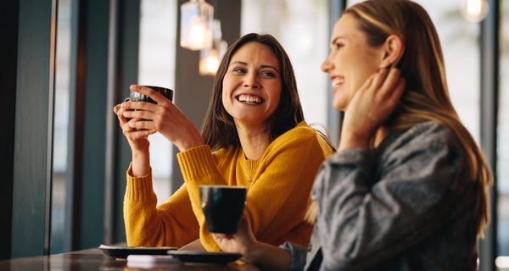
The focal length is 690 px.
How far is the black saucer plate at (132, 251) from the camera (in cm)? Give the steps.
Endpoints: (98, 246), (176, 249)
True size: about 18.4 cm
Size in pixels = sqrt((176 - 98)^2 + (249 - 246)^2) = 78 px
Depth = focal length * true size / size in pixels = 690 * 18.4 / 78 = 162.8 cm
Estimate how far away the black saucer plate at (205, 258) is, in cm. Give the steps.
Endpoints: (167, 253), (241, 256)
True size: about 15.4 cm
Size in pixels = sqrt((241 - 167)^2 + (256 - 253)^2) = 74 px
Depth = focal length * true size / size in pixels = 690 * 15.4 / 74 = 143.6 cm
